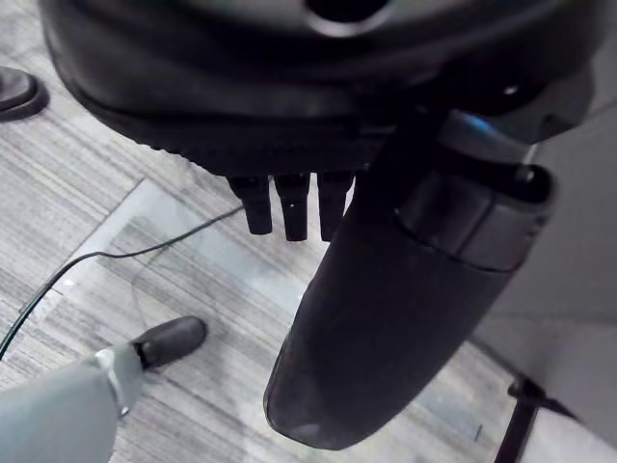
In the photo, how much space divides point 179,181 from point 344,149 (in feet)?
2.14

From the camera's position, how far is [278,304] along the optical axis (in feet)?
2.13

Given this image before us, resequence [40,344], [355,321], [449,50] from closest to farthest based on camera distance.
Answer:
[449,50]
[355,321]
[40,344]

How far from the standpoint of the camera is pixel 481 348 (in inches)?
30.71

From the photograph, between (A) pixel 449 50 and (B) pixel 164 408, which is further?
(B) pixel 164 408

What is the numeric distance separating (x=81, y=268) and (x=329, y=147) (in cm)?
67.9

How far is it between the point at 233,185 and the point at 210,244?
54.7 cm

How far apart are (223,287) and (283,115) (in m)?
0.61

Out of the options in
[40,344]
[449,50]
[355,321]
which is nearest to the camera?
[449,50]

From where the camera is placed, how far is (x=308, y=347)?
0.241ft

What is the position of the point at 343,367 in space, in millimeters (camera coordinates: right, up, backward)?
(5, -30, -70)

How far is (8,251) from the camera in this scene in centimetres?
53.2

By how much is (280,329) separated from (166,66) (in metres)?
0.64

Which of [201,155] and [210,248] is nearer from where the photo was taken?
[201,155]

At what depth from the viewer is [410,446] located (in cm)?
68.4

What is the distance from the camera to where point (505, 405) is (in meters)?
0.78

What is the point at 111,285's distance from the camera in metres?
0.57

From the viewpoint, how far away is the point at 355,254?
2.40 inches

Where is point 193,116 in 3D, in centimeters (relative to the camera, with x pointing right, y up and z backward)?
(-2.5, 2.5, -5.7)

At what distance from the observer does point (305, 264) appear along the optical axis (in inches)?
26.71

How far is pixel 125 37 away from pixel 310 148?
37mm

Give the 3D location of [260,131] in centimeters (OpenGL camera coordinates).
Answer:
(-1.3, 2.4, -6.2)

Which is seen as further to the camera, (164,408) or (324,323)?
(164,408)
